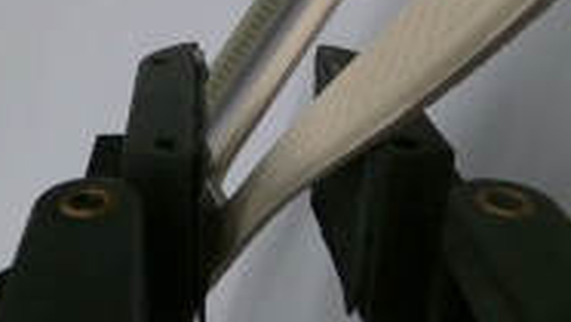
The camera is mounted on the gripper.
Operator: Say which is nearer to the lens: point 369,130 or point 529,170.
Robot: Point 369,130.
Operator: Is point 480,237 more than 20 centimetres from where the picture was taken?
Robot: No.
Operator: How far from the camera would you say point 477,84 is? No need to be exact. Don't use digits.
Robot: Fourteen centimetres.
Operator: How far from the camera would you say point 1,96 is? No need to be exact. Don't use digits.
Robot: Twenty-four centimetres.
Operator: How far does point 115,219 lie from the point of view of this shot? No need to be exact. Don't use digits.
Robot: Seven centimetres.
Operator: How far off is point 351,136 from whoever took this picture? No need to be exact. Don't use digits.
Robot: Eight centimetres.
